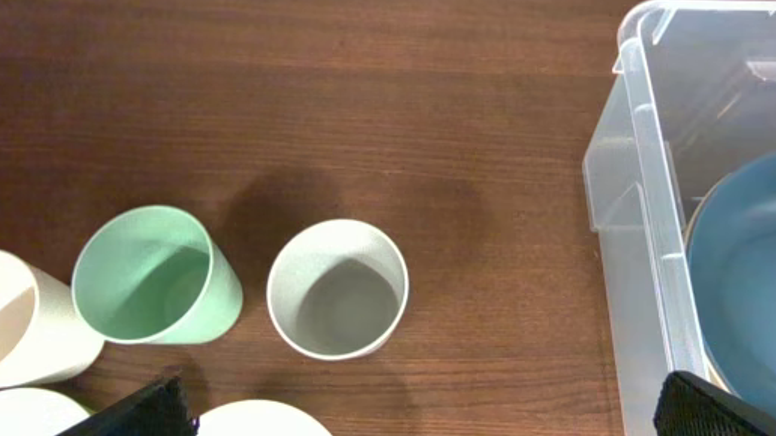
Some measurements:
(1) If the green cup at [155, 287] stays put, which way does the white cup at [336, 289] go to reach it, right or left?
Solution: Left.
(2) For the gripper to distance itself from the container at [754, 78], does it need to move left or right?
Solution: Left.
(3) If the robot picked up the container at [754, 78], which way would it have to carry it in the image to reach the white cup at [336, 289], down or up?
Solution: Down.
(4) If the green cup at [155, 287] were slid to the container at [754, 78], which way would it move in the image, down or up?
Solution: Up.
